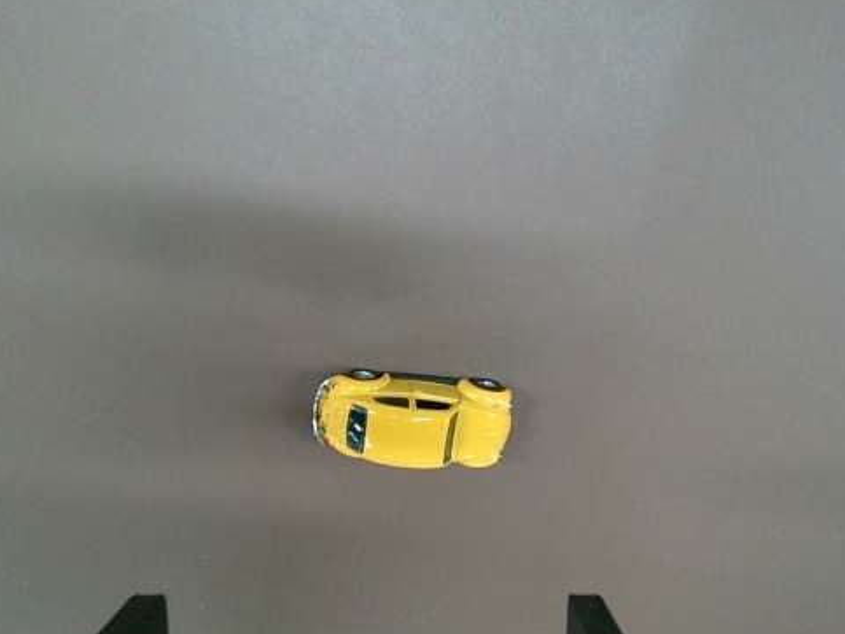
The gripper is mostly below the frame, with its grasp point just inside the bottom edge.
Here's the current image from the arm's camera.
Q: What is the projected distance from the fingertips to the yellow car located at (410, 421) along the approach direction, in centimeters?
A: approximately 18.9 cm
